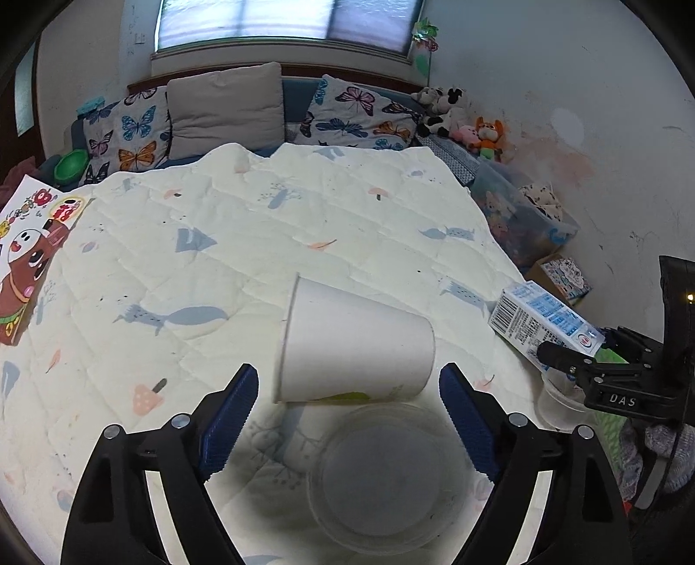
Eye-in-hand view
Q1. At which pixel can you see a quilt, and how far away, in centimeters?
A1. (x=183, y=270), 20.4 centimetres

Q2. Range to the white paper cup seen at (x=356, y=343)? (Unit: centimeters)
A2. 12.7

Q3. what is distance between the spot at pixel (x=240, y=440) and the spot at pixel (x=477, y=436)
(Unit: centimeters)
A3. 13.0

